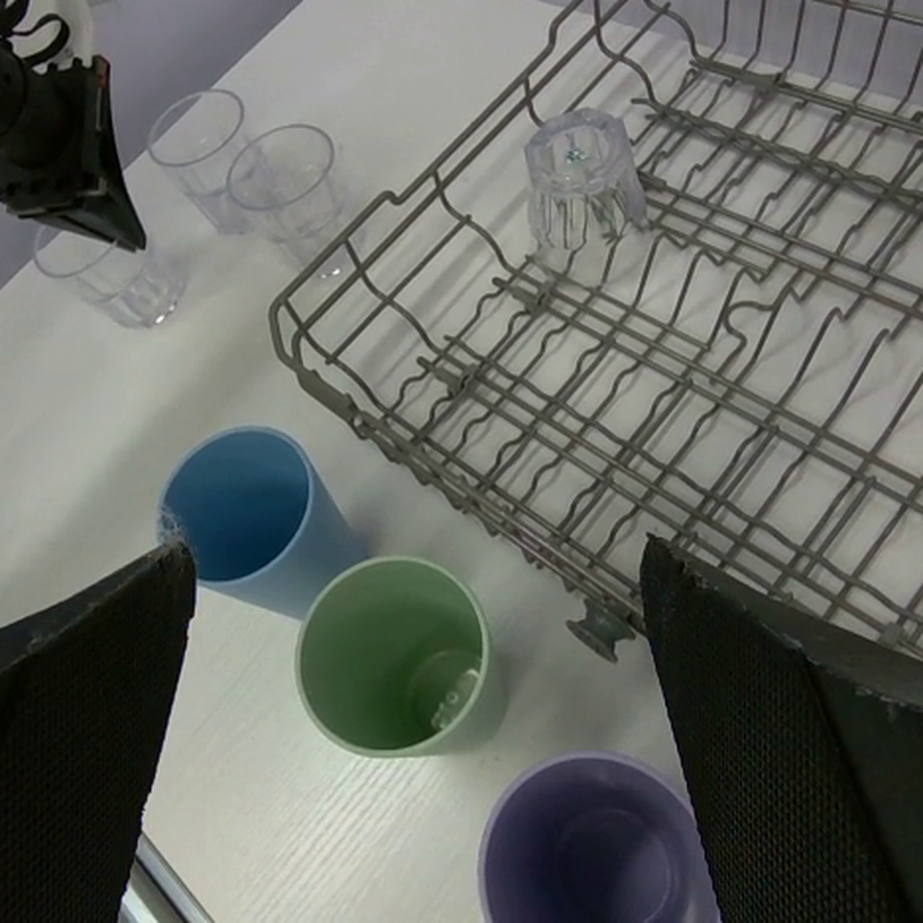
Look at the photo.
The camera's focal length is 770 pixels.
For the blue cup at x=266, y=534 and the dish rack at x=809, y=396, the object closer to the fingertips of the gripper is the blue cup.
If the robot picked up the dish rack at x=809, y=396, it would carry it to the purple tumbler at x=591, y=839 by moving it to the left in the frame.
In this shot, the vertical image direction of the blue cup at x=266, y=534 with respect to the purple tumbler at x=591, y=839 is up.
